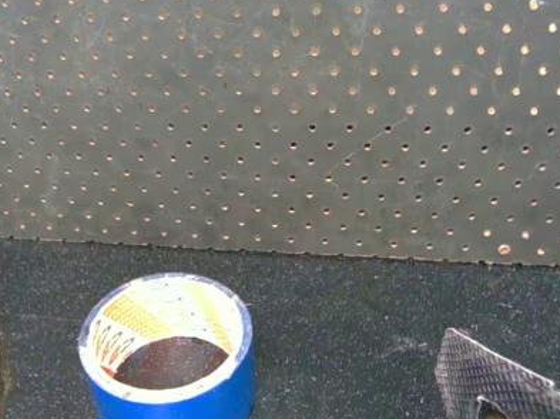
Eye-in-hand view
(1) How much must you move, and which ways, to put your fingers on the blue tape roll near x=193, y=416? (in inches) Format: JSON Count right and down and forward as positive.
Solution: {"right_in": -0.6, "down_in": 4.7, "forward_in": 2.7}
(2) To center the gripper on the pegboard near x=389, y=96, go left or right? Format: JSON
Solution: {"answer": "right"}
